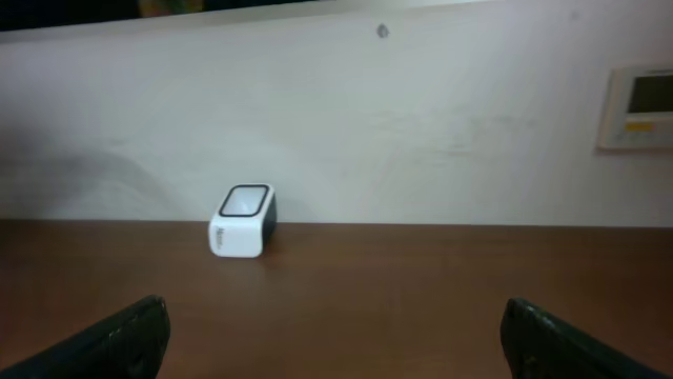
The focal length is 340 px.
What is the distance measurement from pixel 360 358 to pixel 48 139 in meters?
0.772

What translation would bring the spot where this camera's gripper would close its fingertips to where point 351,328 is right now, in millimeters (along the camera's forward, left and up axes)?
(298, -21, -127)

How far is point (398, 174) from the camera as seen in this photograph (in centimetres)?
62.1

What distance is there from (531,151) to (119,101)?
0.762 metres

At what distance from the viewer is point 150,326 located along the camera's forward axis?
8.6 centimetres

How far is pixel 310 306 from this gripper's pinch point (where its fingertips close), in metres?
0.360

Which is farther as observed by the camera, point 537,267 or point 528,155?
point 528,155

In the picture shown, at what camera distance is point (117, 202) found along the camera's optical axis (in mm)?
736

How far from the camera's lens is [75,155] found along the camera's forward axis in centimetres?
71.3

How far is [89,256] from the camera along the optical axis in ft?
1.945

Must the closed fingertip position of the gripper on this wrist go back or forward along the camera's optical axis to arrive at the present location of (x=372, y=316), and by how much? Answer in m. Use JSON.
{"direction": "forward", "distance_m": 0.318}

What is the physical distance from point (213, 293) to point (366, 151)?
341 millimetres

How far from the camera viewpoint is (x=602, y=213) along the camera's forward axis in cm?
59.0

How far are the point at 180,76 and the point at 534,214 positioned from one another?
68.9 centimetres

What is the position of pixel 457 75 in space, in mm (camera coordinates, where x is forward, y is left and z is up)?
(550, -202, 183)

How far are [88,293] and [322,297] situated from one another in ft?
1.121

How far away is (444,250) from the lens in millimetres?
553

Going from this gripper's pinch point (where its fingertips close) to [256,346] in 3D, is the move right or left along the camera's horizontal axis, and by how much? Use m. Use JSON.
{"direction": "left", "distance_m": 0.085}

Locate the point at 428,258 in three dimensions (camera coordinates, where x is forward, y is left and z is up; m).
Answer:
(0.531, -0.148, -0.109)

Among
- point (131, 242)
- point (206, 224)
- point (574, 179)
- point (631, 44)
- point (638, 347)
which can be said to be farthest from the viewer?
point (206, 224)

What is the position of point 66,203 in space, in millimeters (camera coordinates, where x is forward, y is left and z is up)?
(757, 598, -34)

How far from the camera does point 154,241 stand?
637 millimetres

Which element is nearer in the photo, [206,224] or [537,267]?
[537,267]

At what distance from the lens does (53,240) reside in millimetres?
662

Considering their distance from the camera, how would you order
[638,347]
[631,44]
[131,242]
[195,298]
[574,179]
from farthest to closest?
1. [131,242]
2. [574,179]
3. [631,44]
4. [195,298]
5. [638,347]

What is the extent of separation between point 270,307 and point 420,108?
0.392 m

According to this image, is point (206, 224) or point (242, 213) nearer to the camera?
point (242, 213)
